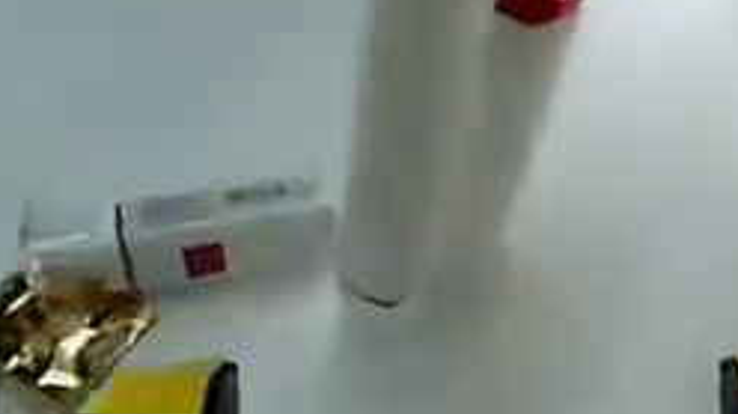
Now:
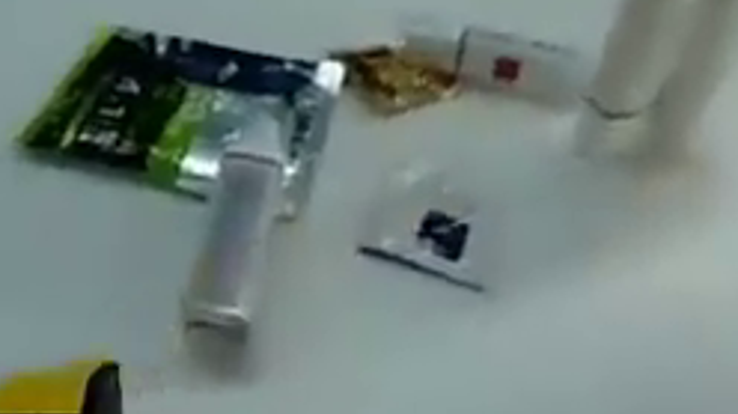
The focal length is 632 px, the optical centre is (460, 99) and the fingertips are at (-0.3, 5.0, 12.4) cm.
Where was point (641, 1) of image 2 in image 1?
[396, 92]
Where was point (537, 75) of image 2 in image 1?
[252, 249]
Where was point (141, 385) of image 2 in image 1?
out of view
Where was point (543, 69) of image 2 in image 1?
[258, 236]
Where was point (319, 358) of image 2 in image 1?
out of view
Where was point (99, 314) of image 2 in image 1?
out of view
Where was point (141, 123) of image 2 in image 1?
out of view
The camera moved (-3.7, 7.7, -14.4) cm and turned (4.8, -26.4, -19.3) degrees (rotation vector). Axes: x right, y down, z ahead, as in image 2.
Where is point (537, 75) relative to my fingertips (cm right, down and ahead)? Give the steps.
Match in image 1: (252, 249)
Lens distortion: significant, but it mostly cancels in the depth
Without the rotation = (252, 249) rotated by (-4.8, 26.4, 19.3) degrees = (499, 269)
Parallax in y = 269 - 75 = 194 px
Pixels from centre = 269 - 99 = 170 px
Depth = (focal length * move down - pixels from centre * move ahead) / parallax = (632 * 7.7 - 170 * (-14.4)) / 194 = (4866.4 - (-2448)) / 194 = 7314.4 / 194 = 37.7 cm
Right of the camera = (x - centre x) * depth / focal length = (537 - 460) * 37.7 / 632 = 4.6 cm
Down from the camera = (y - centre y) * depth / focal length = (75 - 99) * 37.7 / 632 = -1.4 cm
From the fingertips = (right, down, depth) - fingertips = (4.6, -1.4, 37.7) - (-0.3, 5.0, 12.4) = (4.9, -6.4, 25.3) cm
Is that point where the fingertips would close? no
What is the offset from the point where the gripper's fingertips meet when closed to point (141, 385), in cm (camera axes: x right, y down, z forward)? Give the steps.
Match in image 1: out of view, so can't triangulate
Depth by eye ~ 19.1 cm
Right of the camera ~ -11.6 cm
Down from the camera ~ 10.4 cm
From the fingertips = (right, down, depth) - fingertips = (-11.6, 10.4, 19.1) - (-0.3, 5.0, 12.4) = (-11.3, 5.4, 6.7) cm
Is that point where the fingertips would close? no
